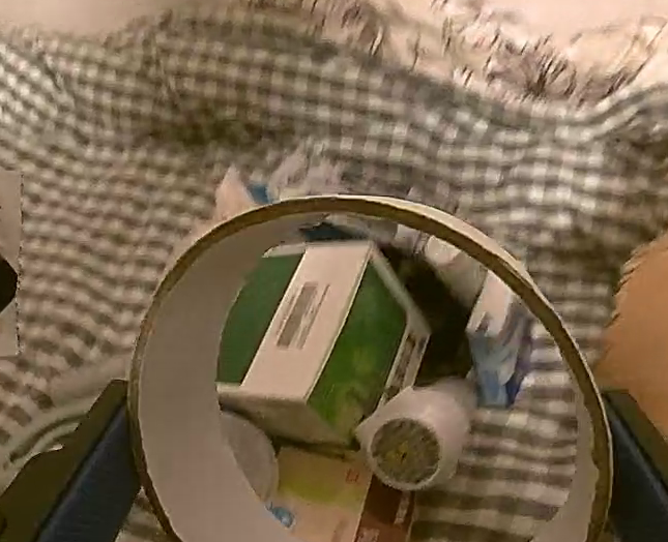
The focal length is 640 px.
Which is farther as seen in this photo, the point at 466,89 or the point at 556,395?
the point at 466,89

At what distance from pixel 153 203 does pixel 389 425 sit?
264 mm

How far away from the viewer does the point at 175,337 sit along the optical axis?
4.05 inches

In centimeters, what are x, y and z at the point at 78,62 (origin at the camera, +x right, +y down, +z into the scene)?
(-21.3, -16.7, 47.7)

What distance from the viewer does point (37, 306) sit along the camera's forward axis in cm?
37.7

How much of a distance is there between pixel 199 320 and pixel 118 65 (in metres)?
0.429

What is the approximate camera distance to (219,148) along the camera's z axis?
1.550 ft

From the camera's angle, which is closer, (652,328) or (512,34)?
(652,328)

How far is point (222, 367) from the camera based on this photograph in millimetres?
273

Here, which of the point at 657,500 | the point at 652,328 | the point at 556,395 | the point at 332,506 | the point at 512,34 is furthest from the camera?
the point at 512,34

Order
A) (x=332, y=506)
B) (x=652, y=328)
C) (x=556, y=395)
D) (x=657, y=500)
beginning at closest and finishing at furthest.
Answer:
(x=657, y=500)
(x=652, y=328)
(x=332, y=506)
(x=556, y=395)

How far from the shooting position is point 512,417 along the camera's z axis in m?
0.320

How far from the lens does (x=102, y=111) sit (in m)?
0.481

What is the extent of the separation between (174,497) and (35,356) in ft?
0.940

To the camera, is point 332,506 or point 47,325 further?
point 47,325

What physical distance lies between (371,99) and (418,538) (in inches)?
11.43

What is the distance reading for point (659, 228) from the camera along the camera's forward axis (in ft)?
1.159

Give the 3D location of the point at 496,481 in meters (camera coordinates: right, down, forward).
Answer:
(0.075, 0.100, 0.283)

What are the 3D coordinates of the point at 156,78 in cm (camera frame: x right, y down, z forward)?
(-14.0, -14.9, 47.1)

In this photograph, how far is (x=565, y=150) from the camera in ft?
1.300

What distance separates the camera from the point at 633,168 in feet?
1.244

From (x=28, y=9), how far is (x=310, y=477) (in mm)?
525

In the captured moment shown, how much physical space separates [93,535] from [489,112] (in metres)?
0.387
